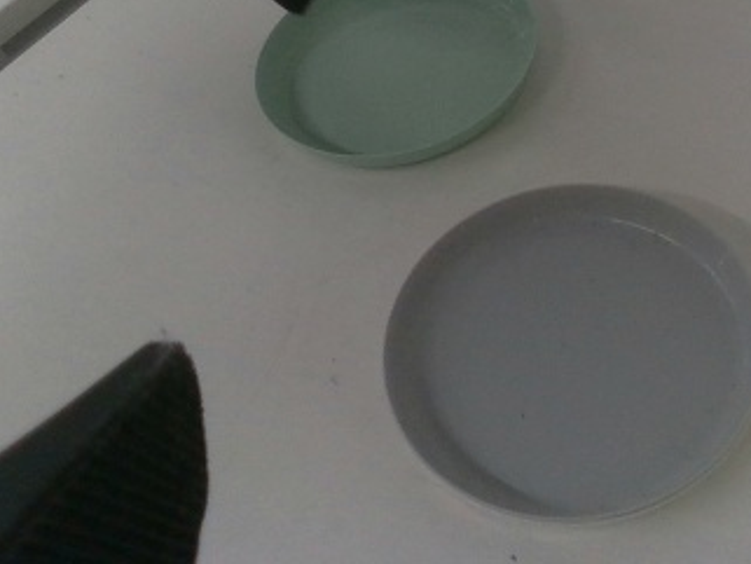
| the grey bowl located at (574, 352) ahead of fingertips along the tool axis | 35.6 centimeters |
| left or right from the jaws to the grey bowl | Right |
